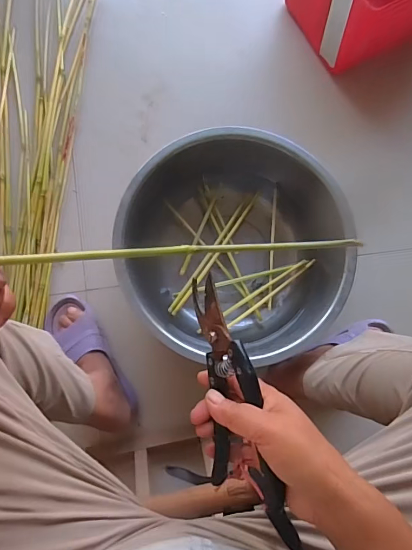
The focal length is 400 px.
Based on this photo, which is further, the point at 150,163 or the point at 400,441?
the point at 150,163

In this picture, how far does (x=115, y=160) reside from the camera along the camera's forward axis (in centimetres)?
78.4

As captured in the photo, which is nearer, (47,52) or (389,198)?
(47,52)

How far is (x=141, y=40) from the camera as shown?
2.704 ft

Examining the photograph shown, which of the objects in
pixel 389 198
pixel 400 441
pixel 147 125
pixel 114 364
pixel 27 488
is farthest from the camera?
pixel 389 198

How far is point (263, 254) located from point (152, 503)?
0.481m

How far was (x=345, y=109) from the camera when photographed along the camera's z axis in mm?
925

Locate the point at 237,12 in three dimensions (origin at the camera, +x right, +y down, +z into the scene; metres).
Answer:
(0.069, -0.572, 0.877)

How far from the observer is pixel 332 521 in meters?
0.274

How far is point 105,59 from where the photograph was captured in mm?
807

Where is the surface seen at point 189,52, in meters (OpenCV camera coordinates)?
(-0.035, -0.469, 0.845)

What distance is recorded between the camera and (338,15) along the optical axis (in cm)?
75.0

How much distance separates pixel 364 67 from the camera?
0.864 meters

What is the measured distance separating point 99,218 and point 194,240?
0.642 feet

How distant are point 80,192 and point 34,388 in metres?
0.419

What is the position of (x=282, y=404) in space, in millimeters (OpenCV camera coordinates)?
(59, 100, 311)

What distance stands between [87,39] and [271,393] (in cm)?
81.0

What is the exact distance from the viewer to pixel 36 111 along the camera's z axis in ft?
2.566

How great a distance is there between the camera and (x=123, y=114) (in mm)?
795

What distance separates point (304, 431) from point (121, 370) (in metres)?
0.500

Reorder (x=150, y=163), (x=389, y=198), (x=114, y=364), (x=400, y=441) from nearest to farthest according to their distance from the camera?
(x=400, y=441), (x=150, y=163), (x=114, y=364), (x=389, y=198)

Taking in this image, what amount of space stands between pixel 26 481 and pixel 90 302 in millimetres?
431

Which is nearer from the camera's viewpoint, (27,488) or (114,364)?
(27,488)
